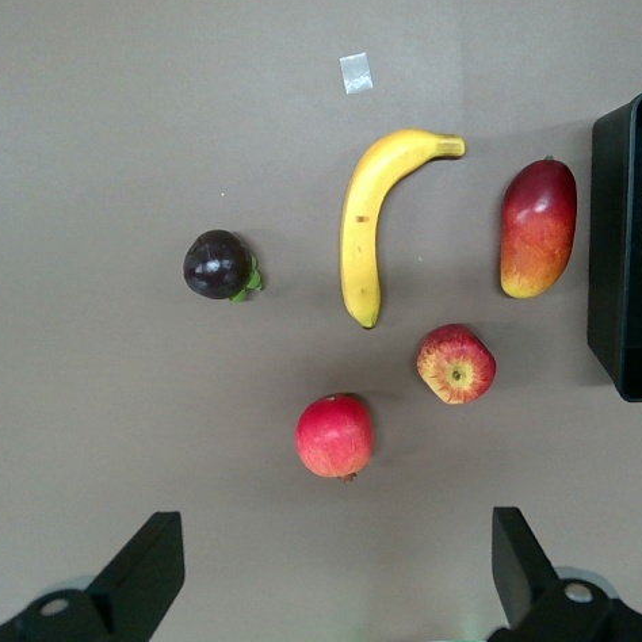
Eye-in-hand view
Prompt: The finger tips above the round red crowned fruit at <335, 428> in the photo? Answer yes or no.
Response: No

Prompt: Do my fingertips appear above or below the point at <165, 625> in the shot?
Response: Above

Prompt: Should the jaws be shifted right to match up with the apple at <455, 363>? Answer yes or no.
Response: Yes

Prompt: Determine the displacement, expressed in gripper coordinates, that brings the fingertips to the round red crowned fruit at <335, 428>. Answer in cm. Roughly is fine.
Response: Left by 3 cm, down by 7 cm, forward by 32 cm

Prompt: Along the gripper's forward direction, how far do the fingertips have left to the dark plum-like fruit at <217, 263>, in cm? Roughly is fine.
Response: Roughly 30 cm

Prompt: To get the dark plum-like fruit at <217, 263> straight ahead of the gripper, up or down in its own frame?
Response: Up

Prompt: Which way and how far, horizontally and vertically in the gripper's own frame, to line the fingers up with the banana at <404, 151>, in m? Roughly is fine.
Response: Right by 0.04 m, up by 0.18 m

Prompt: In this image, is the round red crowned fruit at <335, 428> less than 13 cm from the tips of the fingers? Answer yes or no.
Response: No

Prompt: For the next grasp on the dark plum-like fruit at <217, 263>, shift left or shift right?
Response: Left

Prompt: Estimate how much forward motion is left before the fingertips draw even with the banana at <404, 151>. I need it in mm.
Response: Roughly 294 mm

